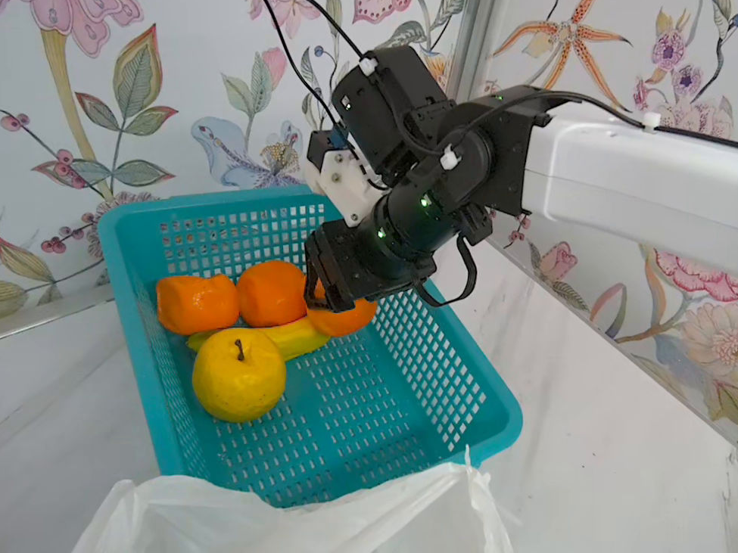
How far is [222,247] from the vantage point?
1.892ft

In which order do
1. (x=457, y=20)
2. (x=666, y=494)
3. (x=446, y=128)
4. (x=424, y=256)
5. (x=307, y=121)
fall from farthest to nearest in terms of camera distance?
(x=457, y=20) → (x=307, y=121) → (x=666, y=494) → (x=424, y=256) → (x=446, y=128)

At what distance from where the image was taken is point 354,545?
0.649 feet

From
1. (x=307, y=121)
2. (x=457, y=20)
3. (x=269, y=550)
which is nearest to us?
(x=269, y=550)

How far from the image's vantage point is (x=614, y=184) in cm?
26.6

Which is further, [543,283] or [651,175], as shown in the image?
[543,283]

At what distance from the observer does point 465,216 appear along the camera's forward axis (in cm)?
34.5

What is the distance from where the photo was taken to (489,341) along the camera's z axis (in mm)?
614

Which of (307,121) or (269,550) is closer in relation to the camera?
(269,550)

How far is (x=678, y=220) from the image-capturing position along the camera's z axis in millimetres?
249

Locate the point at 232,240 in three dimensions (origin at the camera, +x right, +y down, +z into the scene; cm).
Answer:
(-13.6, -3.2, 57.9)

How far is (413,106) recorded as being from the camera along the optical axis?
1.167 feet

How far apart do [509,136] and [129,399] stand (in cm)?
40.4

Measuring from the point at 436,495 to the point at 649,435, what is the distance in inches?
18.07

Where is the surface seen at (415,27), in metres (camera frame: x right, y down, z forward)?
(0.069, -0.305, 0.707)

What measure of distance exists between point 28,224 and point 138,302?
174 millimetres

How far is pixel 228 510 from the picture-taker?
22.8 centimetres

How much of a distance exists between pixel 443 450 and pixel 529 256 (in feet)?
1.357

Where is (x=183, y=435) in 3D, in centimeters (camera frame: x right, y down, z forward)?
(-13.1, 11.0, 39.6)

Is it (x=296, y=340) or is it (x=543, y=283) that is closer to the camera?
(x=296, y=340)

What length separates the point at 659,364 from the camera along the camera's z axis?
666mm

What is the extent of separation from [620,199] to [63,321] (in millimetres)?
526

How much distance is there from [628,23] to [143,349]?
0.604 m
